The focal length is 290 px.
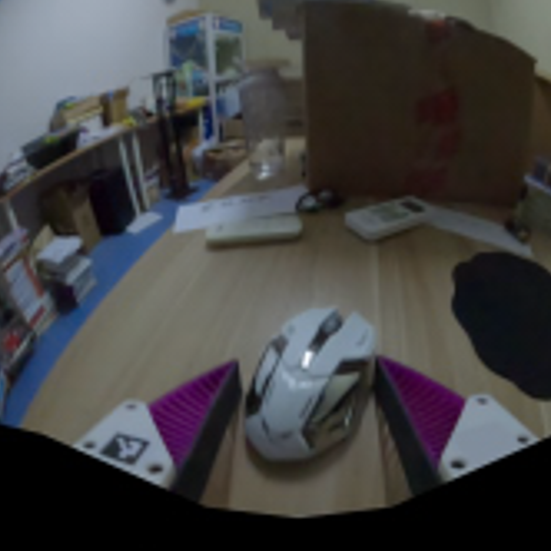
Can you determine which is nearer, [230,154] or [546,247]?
[546,247]

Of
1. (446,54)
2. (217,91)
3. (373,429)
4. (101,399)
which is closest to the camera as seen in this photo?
(373,429)

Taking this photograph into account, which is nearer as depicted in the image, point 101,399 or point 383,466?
point 383,466

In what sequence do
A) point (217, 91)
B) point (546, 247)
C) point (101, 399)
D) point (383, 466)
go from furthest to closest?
point (217, 91) > point (546, 247) > point (101, 399) > point (383, 466)

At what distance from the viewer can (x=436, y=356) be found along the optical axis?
198mm

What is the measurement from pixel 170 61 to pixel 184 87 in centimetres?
54.9

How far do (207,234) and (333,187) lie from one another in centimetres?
21.4

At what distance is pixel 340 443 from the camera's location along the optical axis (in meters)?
0.16

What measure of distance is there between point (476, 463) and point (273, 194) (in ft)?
1.51

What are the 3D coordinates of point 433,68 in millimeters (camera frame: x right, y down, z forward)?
(220, -294, 286)

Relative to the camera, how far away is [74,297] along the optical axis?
1276 millimetres

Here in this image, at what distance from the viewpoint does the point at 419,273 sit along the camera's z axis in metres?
0.28

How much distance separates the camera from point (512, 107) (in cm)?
28.6

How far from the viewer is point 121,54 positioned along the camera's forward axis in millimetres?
1893

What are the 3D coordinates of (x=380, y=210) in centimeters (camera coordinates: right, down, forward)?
(13.7, -8.5, 35.9)

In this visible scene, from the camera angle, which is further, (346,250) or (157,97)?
(157,97)

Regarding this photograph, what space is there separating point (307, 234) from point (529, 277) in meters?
0.29

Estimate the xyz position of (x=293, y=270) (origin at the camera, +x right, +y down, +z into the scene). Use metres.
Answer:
(0.019, -0.005, 0.304)

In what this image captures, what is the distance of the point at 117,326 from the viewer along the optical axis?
253mm

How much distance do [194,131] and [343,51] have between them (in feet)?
9.26

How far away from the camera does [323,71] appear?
0.33m

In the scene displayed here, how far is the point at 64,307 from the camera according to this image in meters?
1.31

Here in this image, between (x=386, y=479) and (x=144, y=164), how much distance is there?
2.98 metres
